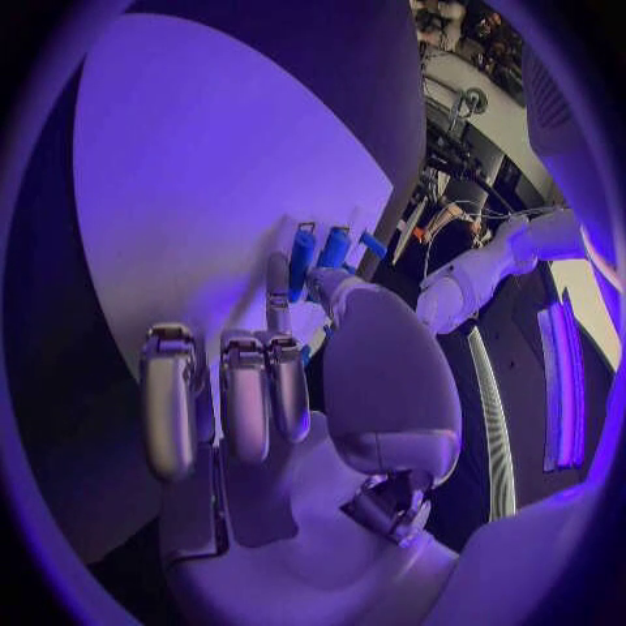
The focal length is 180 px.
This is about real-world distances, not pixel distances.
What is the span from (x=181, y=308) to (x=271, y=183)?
77 millimetres

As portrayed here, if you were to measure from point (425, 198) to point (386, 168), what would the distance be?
4.685ft

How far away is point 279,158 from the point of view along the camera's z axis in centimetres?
8.4

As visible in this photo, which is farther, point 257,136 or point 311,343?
point 311,343

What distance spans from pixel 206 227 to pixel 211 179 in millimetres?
19

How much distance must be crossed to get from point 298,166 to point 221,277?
74 millimetres

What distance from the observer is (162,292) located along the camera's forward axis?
0.069 metres

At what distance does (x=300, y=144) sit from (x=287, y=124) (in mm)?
16

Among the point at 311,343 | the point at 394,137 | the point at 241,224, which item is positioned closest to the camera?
the point at 241,224

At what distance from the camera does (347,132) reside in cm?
10.9

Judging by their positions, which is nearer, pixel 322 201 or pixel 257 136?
pixel 257 136

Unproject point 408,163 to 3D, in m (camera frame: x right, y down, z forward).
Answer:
(0.221, -0.262, 0.294)

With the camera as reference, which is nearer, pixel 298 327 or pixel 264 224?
pixel 264 224

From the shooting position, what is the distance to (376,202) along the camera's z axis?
0.242 meters

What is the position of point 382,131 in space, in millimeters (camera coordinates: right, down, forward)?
(84, -163, 145)

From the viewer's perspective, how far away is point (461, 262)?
0.313 meters

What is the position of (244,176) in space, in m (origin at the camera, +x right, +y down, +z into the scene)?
(-0.032, -0.055, 0.075)

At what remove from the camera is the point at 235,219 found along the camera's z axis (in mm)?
85

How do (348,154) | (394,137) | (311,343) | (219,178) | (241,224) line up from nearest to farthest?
(219,178) → (241,224) → (348,154) → (394,137) → (311,343)

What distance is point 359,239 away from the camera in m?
0.254

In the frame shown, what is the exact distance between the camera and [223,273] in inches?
3.85

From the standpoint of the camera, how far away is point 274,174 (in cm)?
8.8

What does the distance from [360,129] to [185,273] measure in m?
0.163
